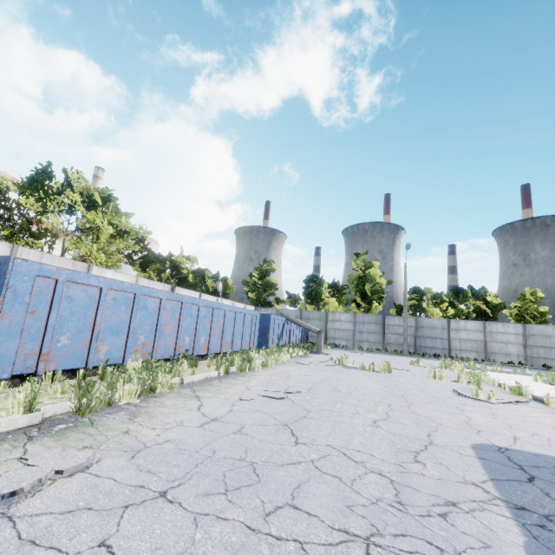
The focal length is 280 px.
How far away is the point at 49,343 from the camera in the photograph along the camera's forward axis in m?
5.44

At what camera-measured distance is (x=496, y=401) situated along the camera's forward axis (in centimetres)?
778

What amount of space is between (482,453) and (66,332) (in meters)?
7.63

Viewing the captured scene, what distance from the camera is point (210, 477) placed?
270 centimetres

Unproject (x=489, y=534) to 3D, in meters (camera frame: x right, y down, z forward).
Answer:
(1.70, 2.06, 2.22)

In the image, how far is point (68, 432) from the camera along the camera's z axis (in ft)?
11.2

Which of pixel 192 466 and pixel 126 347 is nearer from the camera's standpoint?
pixel 192 466

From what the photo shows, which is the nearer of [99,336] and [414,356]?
[99,336]

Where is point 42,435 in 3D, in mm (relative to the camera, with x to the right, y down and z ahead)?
(-2760, 1862, 3266)

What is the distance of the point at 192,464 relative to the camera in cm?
291

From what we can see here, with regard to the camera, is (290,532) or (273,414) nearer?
(290,532)

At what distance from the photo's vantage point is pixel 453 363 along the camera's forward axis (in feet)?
55.2

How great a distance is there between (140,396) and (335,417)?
3623 mm

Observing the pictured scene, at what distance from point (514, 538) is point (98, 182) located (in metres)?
57.1

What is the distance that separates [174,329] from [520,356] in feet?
97.1

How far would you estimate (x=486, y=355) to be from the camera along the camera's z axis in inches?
989

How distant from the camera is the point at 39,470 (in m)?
2.45

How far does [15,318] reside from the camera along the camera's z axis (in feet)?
16.1

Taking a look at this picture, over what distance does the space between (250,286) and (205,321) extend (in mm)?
23107

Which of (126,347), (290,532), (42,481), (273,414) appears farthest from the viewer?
(126,347)

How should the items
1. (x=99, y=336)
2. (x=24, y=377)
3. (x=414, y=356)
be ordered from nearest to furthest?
1. (x=24, y=377)
2. (x=99, y=336)
3. (x=414, y=356)

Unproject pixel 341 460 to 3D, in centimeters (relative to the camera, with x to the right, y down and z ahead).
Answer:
(76, 218, 331)

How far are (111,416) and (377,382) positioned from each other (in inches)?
306
